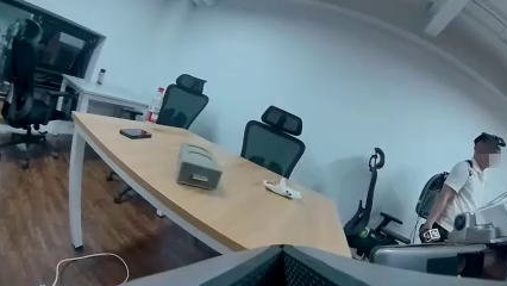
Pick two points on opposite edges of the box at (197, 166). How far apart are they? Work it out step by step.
Real size ≈ 12.2 cm
Endpoints: (178, 162), (221, 171)
Size in pixels = √((221 − 178)² + (171 − 162)²) = 44 px
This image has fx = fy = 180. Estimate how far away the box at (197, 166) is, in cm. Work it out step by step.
Distance = focal length × real size ÷ size in pixels = 180 × 12.2 ÷ 44 = 49.9 cm
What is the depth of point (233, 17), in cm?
200.7
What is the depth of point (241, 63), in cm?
199.4
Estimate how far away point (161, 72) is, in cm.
217.7
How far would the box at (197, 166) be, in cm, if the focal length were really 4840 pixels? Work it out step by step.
Distance = focal length × real size ÷ size in pixels = 4840 × 12.2 ÷ 44 = 1342.0 cm
